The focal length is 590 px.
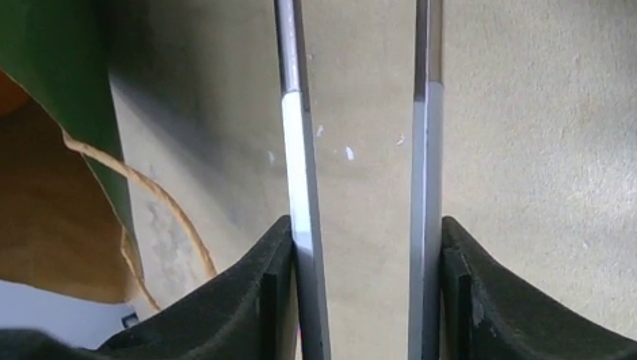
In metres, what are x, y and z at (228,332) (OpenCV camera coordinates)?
(-0.012, 0.020, 0.079)

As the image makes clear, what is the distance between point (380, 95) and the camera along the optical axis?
0.793ft

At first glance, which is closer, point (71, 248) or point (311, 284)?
point (311, 284)

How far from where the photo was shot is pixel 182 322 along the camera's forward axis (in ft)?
0.275

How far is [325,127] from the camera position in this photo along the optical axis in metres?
0.281

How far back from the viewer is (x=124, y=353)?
0.067m

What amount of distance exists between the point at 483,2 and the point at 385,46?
51 mm

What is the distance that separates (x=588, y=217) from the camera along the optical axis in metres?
0.183

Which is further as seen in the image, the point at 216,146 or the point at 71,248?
the point at 216,146

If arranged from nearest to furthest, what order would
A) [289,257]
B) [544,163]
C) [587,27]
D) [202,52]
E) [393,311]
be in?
[289,257] → [587,27] → [544,163] → [393,311] → [202,52]

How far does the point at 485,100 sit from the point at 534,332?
0.137m

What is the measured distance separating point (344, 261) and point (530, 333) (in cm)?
23.9

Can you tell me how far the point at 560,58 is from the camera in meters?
0.171

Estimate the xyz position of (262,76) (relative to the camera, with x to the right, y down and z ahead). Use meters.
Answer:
(-0.029, -0.054, 0.309)

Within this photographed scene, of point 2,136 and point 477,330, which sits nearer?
point 477,330

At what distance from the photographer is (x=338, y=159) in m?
0.282

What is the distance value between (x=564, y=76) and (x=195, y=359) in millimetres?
149

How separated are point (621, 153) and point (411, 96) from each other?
8.6 cm

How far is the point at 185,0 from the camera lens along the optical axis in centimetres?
34.6

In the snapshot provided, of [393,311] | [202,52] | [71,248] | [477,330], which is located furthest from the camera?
[202,52]

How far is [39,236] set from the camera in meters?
0.321

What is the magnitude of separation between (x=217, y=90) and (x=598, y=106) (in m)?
0.237

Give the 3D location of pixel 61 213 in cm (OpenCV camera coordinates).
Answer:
(-14.0, 1.8, 33.5)
